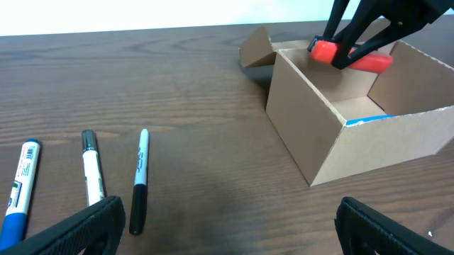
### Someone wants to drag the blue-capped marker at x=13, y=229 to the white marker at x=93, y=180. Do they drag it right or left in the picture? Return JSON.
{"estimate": "right"}

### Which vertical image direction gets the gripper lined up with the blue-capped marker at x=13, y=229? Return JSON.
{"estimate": "down"}

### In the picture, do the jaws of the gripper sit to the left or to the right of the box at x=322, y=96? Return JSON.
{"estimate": "left"}

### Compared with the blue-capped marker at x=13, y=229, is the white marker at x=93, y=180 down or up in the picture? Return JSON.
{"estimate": "up"}

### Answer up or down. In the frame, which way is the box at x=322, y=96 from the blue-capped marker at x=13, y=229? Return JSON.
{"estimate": "up"}

